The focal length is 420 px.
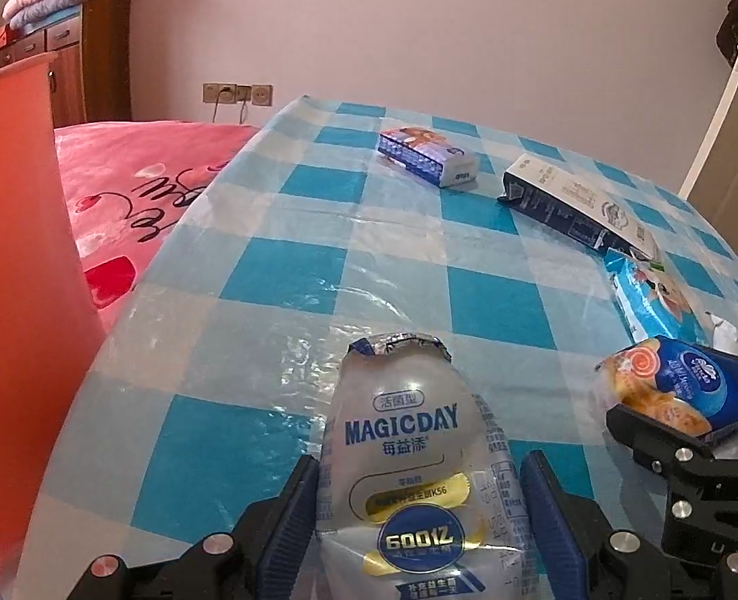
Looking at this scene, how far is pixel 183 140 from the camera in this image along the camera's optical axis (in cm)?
64.0

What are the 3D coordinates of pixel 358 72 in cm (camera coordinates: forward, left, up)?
(139.7, 6.2, 85.8)

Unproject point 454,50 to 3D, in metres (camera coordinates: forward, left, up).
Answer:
(1.257, -0.267, 0.895)

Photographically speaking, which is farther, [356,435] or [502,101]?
[502,101]

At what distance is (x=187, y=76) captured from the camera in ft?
5.031

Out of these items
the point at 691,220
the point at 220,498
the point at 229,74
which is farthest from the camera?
the point at 229,74

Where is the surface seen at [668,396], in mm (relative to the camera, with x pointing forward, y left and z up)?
(141, -129, -38)

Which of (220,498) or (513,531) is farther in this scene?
(220,498)

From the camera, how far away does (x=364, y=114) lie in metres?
0.455

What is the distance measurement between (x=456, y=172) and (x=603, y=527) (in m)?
0.292

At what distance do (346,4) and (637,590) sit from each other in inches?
64.96

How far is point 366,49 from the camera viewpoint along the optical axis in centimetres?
133.4

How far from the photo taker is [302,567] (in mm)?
106

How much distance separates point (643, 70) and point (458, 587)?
1631 millimetres

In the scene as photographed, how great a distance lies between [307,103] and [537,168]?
0.930ft

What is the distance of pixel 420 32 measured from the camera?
1.244 m

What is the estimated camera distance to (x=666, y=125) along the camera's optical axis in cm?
115.7

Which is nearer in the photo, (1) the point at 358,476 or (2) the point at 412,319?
(1) the point at 358,476

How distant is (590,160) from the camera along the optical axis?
495 millimetres

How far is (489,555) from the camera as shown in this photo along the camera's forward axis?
84 mm

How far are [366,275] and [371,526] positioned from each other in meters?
0.141

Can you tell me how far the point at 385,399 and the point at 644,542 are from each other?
7.5cm

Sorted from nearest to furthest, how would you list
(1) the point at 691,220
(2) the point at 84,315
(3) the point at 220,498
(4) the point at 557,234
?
(3) the point at 220,498, (2) the point at 84,315, (4) the point at 557,234, (1) the point at 691,220
